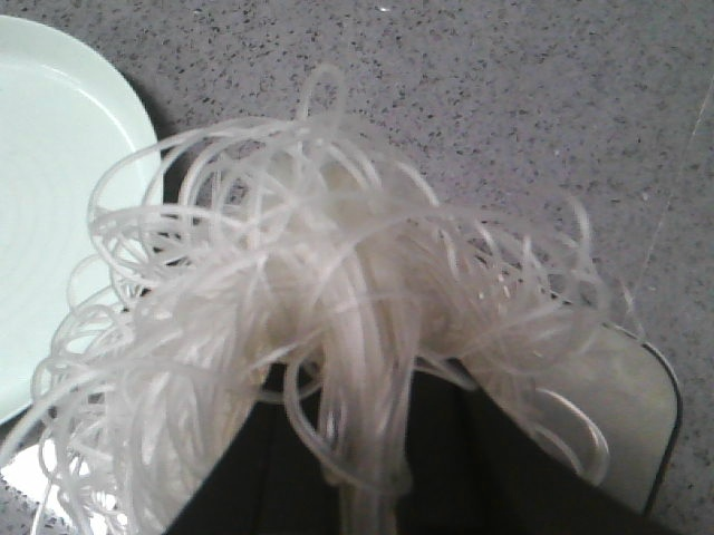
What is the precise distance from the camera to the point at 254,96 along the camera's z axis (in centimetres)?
24.7

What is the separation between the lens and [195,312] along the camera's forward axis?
0.118m

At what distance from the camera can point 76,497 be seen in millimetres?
134

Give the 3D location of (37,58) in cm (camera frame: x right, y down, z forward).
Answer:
(-13.5, -8.4, 23.6)

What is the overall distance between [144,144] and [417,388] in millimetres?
168

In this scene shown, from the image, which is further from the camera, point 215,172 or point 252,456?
point 215,172

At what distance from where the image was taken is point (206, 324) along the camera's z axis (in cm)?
11.5

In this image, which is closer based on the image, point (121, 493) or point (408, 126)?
point (121, 493)

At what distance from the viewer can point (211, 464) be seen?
106mm

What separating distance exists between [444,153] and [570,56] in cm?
8.4

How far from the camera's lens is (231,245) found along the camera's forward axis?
0.120m

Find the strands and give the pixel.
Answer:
[336,279]

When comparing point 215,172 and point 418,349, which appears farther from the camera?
point 215,172

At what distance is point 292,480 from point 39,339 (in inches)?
6.28

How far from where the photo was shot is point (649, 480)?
16.4 centimetres

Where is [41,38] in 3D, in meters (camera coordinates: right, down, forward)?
(-0.131, -0.091, 0.232)

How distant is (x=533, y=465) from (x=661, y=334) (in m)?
0.172

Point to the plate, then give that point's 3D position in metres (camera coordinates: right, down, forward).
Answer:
(45, 201), at (-0.122, -0.021, 0.219)

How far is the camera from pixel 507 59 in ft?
0.859
